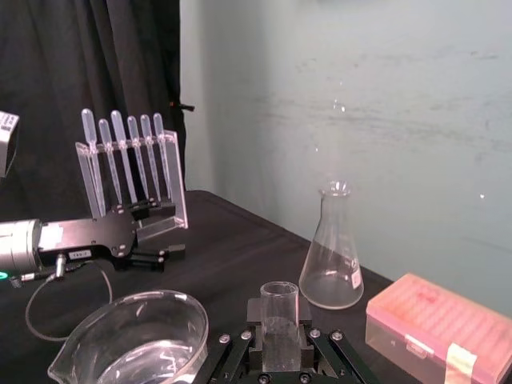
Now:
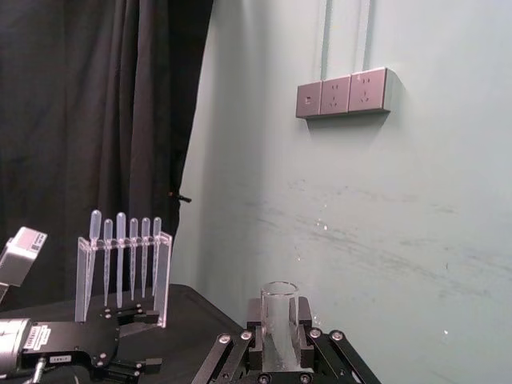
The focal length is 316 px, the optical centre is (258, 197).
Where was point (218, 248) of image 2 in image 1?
[230, 154]
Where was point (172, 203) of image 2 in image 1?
[175, 113]
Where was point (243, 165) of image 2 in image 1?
[244, 56]
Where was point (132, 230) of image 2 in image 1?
[131, 130]
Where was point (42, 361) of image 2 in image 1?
[61, 257]
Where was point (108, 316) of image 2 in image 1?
[121, 211]
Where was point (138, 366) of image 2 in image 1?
[161, 253]
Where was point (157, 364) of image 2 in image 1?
[180, 250]
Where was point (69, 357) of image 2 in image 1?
[88, 251]
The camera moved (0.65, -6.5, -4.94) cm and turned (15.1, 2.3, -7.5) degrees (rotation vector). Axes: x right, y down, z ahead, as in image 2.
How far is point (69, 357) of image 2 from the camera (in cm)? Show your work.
Match in image 1: (88, 251)
Lens distortion: small
With the camera's turn undone = (88, 251) rotated by (-15.1, -2.3, 7.5) degrees = (45, 318)
Disparity in y = 318 - 357 = -39 px
Pixels from centre = 318 - 197 = 121 px
Depth = (focal length * move down - pixels from centre * move ahead) / disparity = (316 * (-6.5) - 121 * (-4.94)) / (-39) = (-2054 - (-597.74)) / (-39) = -1456.26 / (-39) = 37.3 cm
